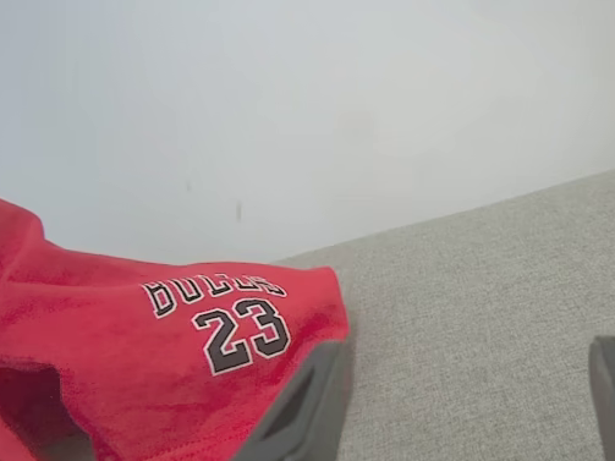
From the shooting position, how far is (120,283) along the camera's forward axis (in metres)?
0.295

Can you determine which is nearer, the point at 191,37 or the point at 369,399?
the point at 369,399

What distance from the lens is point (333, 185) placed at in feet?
1.994

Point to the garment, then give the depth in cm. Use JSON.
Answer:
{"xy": [111, 344], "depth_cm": 26.0}

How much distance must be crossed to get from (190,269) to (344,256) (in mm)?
142

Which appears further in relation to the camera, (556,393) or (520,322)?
(520,322)

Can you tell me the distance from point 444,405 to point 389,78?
39.2cm

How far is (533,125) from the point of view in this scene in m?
0.562

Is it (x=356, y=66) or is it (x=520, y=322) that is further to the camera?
(x=356, y=66)

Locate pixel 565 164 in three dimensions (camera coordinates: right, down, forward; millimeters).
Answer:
(248, -71, 568)

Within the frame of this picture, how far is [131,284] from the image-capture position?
291 millimetres

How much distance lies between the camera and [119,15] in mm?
585

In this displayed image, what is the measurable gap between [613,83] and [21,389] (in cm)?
51.9

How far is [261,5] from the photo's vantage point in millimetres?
566

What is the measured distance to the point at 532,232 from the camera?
0.360 m

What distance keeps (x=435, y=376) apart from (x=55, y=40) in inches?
18.65

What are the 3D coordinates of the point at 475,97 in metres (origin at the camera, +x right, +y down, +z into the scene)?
(0.153, -0.125, 0.563)

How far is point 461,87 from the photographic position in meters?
0.562
